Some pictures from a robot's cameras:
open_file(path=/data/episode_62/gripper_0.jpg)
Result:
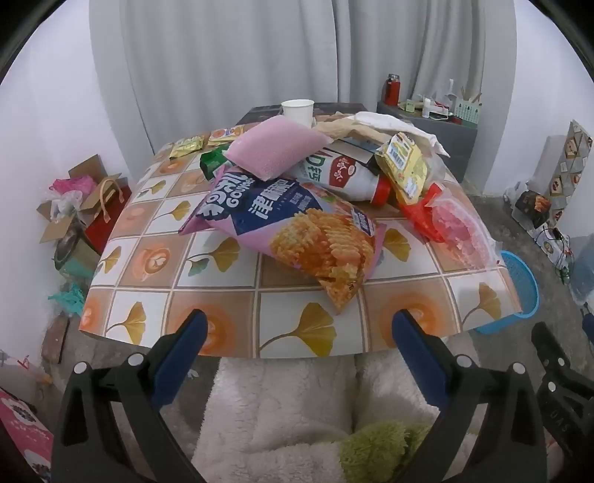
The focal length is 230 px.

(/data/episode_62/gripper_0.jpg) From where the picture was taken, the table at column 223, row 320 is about 21.0 cm away.
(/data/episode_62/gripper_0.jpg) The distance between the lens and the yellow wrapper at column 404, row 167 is 25.4 cm.
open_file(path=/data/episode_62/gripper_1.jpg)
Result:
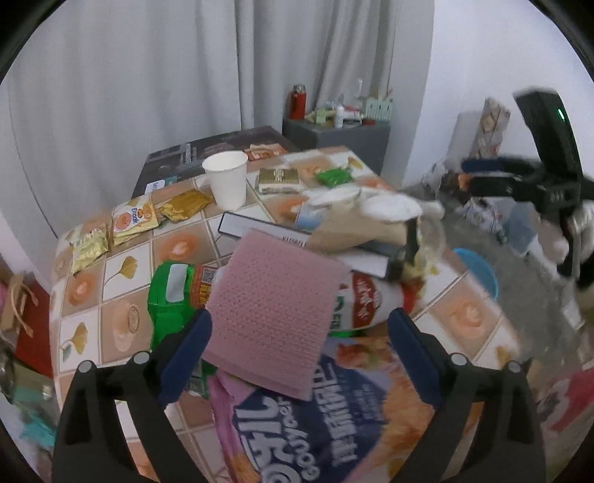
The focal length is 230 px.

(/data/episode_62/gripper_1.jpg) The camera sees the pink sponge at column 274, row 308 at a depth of 15.0 cm.
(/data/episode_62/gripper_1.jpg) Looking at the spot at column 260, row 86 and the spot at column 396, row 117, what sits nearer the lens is the spot at column 260, row 86.
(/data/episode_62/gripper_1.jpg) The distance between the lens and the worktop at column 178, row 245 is 31.8 cm.
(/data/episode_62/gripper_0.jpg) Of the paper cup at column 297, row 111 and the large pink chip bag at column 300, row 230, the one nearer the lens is the large pink chip bag.
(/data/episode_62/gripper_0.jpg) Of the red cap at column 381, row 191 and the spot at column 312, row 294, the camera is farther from the red cap at column 381, row 191.
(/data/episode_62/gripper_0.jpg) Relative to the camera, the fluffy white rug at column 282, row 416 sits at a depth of 16.6 cm.
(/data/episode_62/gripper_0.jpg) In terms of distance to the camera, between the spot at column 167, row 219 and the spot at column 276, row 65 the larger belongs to the spot at column 276, row 65.
